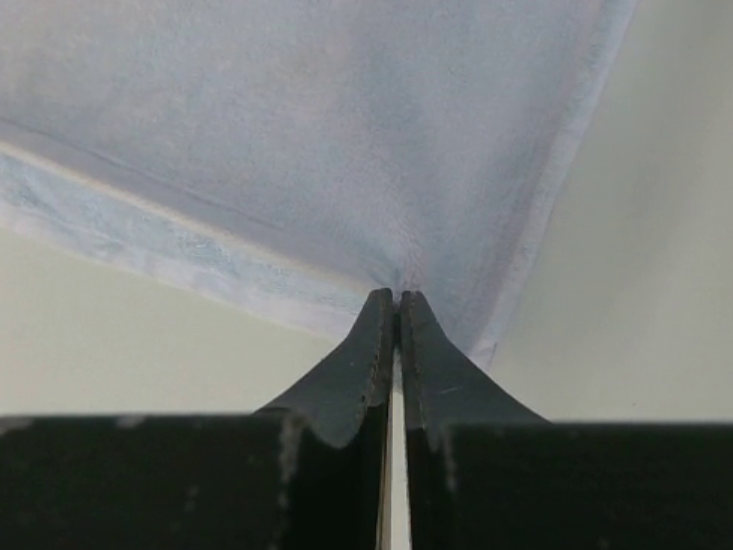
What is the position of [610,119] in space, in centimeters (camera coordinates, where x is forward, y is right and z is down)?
(20.3, 8.7, -5.6)

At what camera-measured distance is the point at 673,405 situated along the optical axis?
21.5 cm

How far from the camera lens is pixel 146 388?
12.00 inches

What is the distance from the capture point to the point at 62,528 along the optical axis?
0.039 meters

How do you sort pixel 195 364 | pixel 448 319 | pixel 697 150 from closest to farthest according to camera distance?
pixel 697 150 → pixel 448 319 → pixel 195 364

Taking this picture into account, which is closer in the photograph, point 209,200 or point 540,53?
point 540,53

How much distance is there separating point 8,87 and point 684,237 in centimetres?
31.7

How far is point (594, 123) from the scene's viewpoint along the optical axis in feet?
0.674

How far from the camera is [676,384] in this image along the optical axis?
214mm

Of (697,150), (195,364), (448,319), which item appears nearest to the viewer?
(697,150)

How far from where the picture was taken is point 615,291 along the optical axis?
215 mm

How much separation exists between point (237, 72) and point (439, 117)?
9.1 centimetres

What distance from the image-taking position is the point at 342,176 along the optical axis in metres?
0.245

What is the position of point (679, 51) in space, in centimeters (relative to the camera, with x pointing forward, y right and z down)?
(19.2, 10.7, -7.6)

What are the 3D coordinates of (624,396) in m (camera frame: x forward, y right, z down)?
(0.221, 0.100, 0.047)

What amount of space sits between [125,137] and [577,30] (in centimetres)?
20.6

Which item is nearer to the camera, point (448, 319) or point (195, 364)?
point (448, 319)

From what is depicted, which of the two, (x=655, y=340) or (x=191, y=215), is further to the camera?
(x=191, y=215)

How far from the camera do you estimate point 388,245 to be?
24.2 cm

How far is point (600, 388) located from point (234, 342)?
0.163 metres

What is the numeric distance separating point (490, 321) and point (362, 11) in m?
0.133

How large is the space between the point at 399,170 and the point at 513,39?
65 millimetres

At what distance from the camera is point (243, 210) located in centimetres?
26.4
